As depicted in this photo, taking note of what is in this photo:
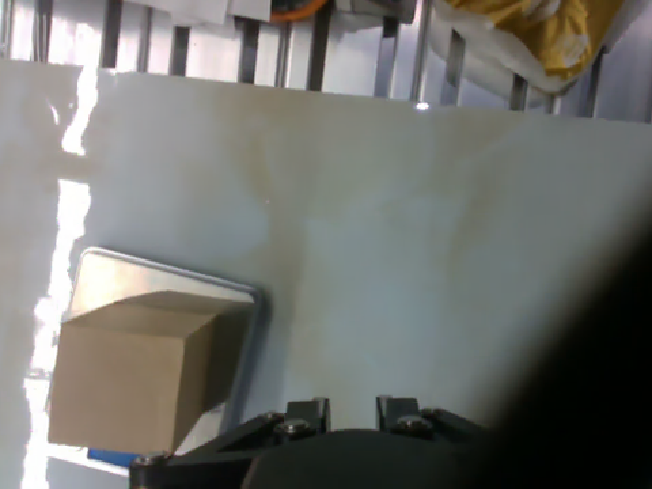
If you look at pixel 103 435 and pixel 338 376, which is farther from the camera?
pixel 338 376

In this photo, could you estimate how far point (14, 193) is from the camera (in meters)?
0.378

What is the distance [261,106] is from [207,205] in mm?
67

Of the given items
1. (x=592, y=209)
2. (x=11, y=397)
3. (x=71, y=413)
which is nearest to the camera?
(x=71, y=413)

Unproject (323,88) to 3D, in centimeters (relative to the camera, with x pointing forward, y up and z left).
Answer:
(36.4, 9.2, 0.1)

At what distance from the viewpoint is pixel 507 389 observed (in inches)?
14.54

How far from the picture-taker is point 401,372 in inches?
14.66

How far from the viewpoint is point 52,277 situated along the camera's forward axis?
0.380 m

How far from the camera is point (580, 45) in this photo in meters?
0.326

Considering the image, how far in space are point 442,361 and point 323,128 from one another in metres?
0.158

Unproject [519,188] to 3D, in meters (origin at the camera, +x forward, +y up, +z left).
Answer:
(0.360, 0.034, -0.116)

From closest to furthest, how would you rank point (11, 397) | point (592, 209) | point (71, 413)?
1. point (71, 413)
2. point (592, 209)
3. point (11, 397)

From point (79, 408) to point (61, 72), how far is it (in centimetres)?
19.5

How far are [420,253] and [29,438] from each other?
0.263m

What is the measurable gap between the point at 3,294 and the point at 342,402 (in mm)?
214

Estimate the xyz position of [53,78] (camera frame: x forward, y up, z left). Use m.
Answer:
(0.370, 0.097, 0.159)

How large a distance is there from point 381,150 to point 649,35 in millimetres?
171

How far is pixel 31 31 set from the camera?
1.214 ft

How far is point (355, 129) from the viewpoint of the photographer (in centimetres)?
36.3

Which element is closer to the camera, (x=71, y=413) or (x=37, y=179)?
(x=71, y=413)

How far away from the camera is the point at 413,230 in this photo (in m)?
0.366

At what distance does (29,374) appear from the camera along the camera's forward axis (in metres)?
0.386
